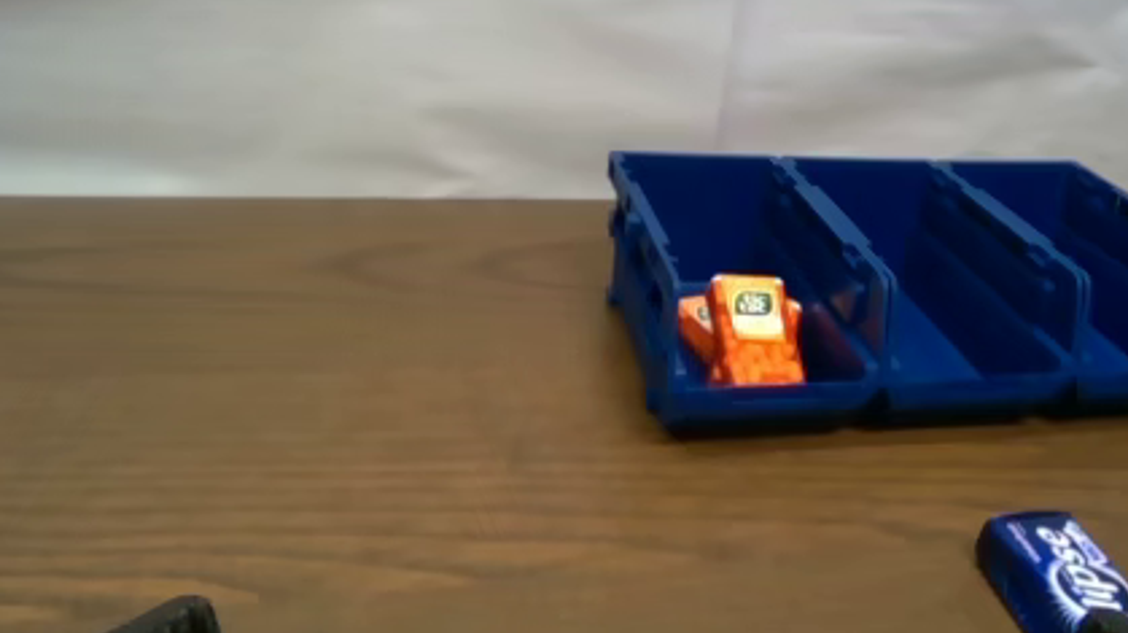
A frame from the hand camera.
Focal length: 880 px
- Tell me if the orange box @ 757,324 would slide into a 80 millimetres opening without touching the sides.
= Yes
- For this image, determine the depth of the blue tray @ 1002,289. In millimeters, please. Leave out the unit.
= 451
